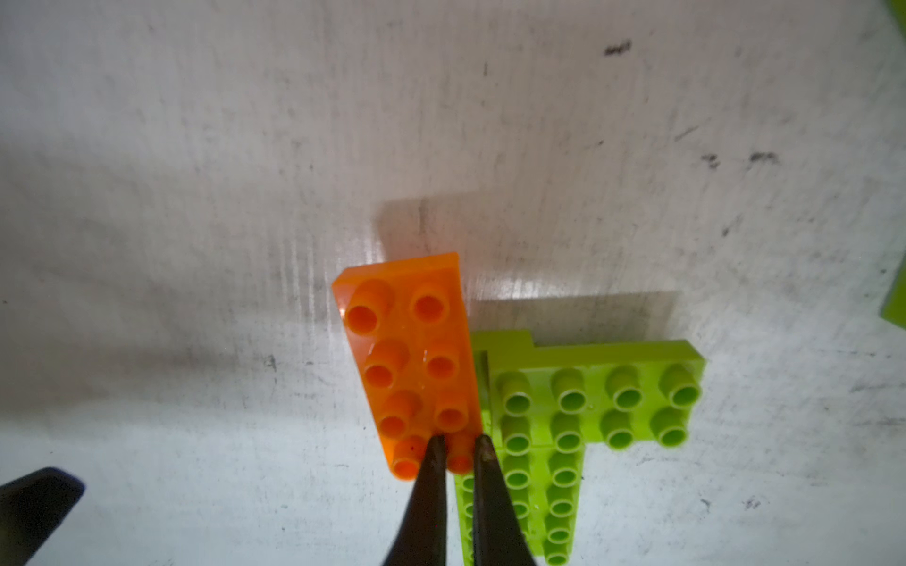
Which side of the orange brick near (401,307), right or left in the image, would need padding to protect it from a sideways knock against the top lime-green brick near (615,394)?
Right
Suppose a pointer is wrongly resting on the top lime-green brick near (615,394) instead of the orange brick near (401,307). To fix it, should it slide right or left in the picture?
Left
